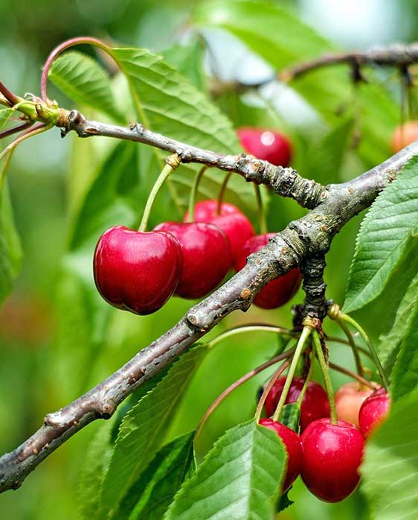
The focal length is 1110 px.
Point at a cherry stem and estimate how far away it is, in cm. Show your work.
Location: (239, 384)
Edge pixels: (195, 435), (294, 349)
Span in the image = √((294 - 195)² + (435 - 349)²) = 131 px
Physical span ≈ 3.8 cm
Distance from the camera = focal length · physical span / span in the image = 1110 · 3.8 / 131 = 32.2 cm
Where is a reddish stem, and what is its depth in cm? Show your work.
Location: (63, 48)
Edge pixels: (41, 78), (91, 36)
Span in the image = √((91 - 41)² + (78 - 36)²) = 65 px
Physical span ≈ 2.0 cm
Distance from the camera = focal length · physical span / span in the image = 1110 · 2.0 / 65 = 34.2 cm
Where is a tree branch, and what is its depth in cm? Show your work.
Location: (206, 157)
Edge pixels: (61, 117), (324, 193)
Span in the image = √((324 - 61)² + (193 - 117)²) = 274 px
Physical span ≈ 8.0 cm
Distance from the camera = focal length · physical span / span in the image = 1110 · 8.0 / 274 = 32.4 cm
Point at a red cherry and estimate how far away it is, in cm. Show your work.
Location: (137, 268)
Edge pixels: (94, 260), (179, 276)
Span in the image = √((179 - 94)² + (276 - 260)²) = 86 px
Physical span ≈ 2.5 cm
Distance from the camera = focal length · physical span / span in the image = 1110 · 2.5 / 86 = 32.3 cm
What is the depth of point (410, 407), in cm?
26.0
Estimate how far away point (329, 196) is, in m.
0.321
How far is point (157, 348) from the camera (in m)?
0.294
